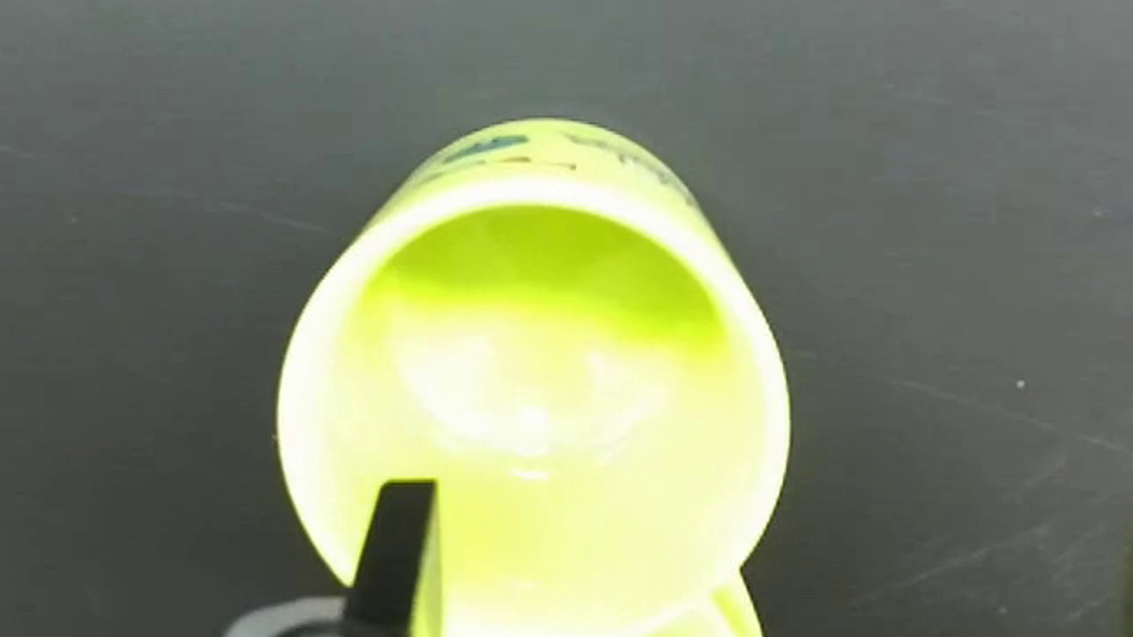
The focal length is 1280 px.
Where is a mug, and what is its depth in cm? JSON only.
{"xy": [548, 413], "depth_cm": 30.4}
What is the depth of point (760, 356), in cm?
20.9
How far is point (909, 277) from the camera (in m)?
0.304
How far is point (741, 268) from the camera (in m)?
0.304
